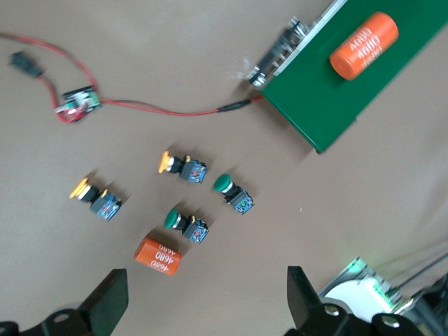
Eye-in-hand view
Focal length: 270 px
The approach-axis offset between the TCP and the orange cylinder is 32.8 cm.
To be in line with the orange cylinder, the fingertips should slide 11.6 cm left.
